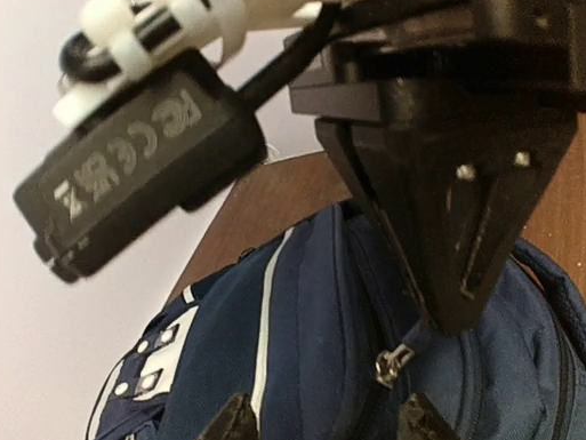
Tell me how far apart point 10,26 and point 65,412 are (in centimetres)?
59.7

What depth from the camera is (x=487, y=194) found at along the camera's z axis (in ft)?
0.345

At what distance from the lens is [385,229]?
0.353 feet

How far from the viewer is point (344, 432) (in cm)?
12.2

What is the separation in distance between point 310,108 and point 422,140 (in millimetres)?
46

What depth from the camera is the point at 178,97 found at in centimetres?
6.2

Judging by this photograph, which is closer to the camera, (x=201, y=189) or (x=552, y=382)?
(x=201, y=189)

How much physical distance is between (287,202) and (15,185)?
0.410 m

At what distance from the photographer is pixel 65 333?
1.635ft

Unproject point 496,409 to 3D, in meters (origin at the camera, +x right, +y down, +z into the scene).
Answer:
(0.083, 0.080, 0.131)

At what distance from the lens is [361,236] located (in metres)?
0.209

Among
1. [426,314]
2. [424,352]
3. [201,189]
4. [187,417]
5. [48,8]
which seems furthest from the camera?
[48,8]

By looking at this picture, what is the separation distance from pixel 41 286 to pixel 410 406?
0.566m

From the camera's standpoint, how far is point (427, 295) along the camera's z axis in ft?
0.354

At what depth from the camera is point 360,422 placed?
4.87 inches

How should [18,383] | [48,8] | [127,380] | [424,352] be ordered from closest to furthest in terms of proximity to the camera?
1. [424,352]
2. [127,380]
3. [18,383]
4. [48,8]

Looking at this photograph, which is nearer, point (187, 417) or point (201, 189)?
point (201, 189)

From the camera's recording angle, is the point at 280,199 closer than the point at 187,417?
No

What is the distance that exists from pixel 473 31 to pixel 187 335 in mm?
284

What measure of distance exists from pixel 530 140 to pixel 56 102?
2.050 ft

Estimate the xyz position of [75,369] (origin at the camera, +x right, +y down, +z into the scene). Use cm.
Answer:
(-33.7, 22.9, 50.0)

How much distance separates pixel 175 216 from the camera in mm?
650

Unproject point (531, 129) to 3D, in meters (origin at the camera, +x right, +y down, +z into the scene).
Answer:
(0.059, -0.022, 0.081)
